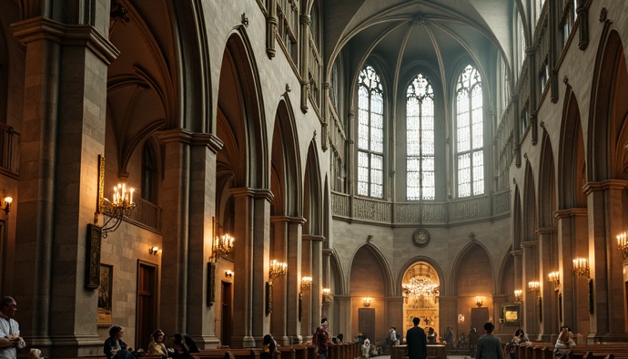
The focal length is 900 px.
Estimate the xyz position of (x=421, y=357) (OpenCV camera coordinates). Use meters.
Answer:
(2.36, 3.87, 19.67)

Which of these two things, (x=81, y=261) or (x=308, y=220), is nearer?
(x=81, y=261)

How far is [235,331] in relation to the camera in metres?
21.0

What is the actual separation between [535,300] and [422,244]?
11251 mm

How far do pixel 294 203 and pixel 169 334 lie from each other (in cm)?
1091

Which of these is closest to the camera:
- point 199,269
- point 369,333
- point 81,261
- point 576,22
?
point 81,261

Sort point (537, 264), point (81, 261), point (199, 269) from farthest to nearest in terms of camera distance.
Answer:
1. point (537, 264)
2. point (199, 269)
3. point (81, 261)

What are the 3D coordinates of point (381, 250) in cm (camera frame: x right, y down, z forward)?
(310, 320, 4101)

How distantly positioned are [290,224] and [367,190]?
15977 millimetres

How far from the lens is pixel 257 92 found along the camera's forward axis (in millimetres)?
20782

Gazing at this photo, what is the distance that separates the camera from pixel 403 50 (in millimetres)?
40983

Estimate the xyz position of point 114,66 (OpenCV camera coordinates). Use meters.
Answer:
(-4.45, -2.56, 20.72)

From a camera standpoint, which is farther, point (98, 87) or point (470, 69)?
point (470, 69)

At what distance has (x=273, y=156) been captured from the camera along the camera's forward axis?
26.5 meters

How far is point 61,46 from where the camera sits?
10.3m

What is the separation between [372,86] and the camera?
42.2m

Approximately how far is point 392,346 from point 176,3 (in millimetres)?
19061

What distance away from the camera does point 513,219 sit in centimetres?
3508

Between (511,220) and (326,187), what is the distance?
8.44 metres

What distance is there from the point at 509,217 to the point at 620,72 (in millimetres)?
20371

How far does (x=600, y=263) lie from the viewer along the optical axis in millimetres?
18609

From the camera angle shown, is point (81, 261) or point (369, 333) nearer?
point (81, 261)

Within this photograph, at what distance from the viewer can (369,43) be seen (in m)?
40.0
